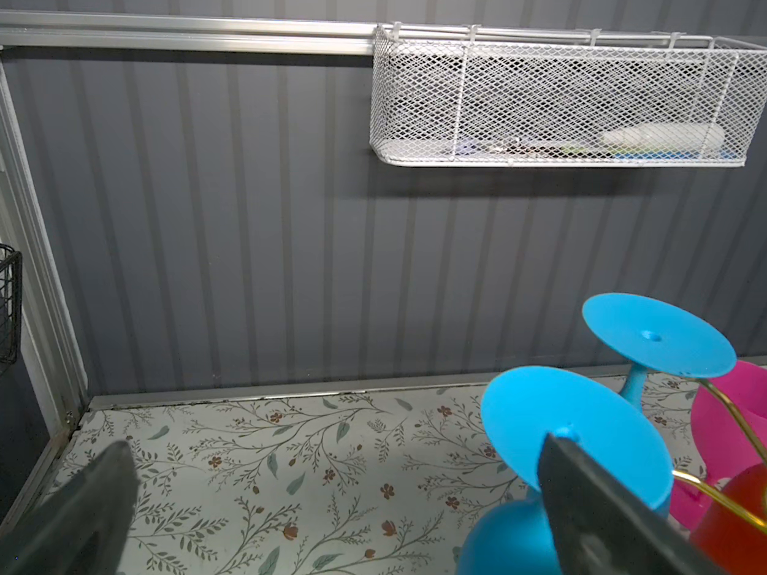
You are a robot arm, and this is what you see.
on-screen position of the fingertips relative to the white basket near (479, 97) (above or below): below
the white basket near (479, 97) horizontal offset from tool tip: right 13.6 centimetres
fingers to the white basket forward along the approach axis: 33.2 centimetres
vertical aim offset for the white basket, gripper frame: up 1.6 centimetres
